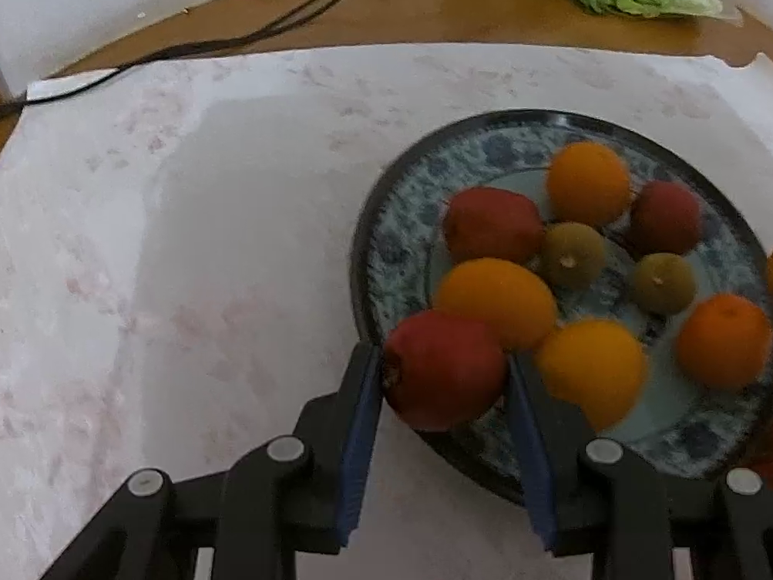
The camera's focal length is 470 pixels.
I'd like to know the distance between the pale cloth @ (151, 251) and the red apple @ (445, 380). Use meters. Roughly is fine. ~0.14 m
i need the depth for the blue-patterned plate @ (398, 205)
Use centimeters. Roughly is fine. I'd say 18 cm.
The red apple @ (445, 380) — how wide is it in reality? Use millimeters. I'd put it at 30 mm.
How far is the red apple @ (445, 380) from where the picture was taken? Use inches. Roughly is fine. Its depth is about 4 in.
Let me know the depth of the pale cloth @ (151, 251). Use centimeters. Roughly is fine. About 17 cm from the camera.
